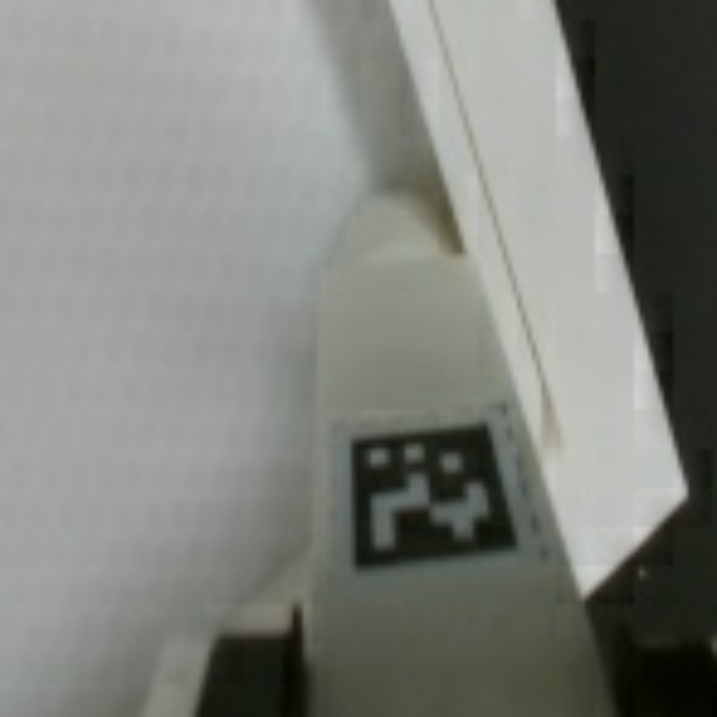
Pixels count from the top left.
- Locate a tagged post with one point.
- [431, 431]
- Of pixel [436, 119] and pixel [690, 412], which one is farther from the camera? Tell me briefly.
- Between pixel [690, 412] and pixel [436, 119], the one lying at greater depth is pixel [690, 412].
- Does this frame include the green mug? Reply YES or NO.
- NO
